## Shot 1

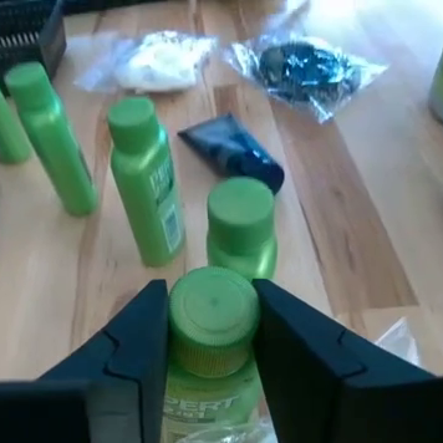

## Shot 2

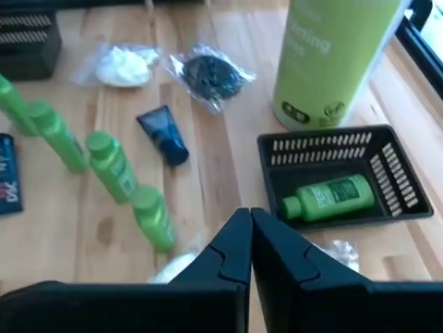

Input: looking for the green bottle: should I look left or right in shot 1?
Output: left
